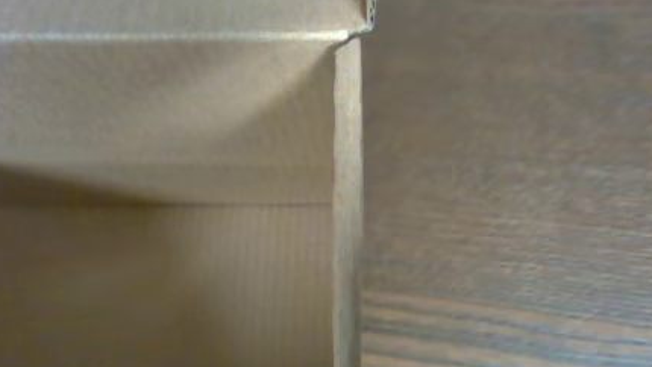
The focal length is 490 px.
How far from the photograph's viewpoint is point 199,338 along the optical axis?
0.591ft

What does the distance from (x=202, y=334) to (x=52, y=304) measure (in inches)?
2.35

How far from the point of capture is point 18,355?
18.5cm

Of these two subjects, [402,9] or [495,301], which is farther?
[402,9]

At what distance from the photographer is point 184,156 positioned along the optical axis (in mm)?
149

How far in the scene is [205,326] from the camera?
0.594ft

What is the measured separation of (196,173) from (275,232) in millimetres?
41

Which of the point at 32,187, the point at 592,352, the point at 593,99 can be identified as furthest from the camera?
the point at 593,99

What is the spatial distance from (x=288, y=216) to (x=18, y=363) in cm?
11.5

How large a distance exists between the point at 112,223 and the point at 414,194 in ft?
0.42

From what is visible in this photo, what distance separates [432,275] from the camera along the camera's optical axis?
214mm

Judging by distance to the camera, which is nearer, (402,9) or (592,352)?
(592,352)

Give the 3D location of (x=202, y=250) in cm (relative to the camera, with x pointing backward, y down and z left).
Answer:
(-18.8, 2.6, 4.7)

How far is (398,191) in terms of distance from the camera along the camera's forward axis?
0.22 m

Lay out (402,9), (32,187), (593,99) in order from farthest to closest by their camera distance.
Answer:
1. (402,9)
2. (593,99)
3. (32,187)

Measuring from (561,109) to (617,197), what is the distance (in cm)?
4.7

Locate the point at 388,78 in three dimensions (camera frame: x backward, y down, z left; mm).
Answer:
(-236, -50, -30)

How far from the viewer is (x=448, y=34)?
0.779 feet

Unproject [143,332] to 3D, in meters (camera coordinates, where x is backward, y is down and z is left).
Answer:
(-0.183, 0.056, 0.068)

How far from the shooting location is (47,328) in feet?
0.61

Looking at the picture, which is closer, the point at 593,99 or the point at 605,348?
the point at 605,348

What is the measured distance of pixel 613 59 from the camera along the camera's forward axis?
0.736 feet

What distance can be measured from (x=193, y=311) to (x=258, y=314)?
0.03m
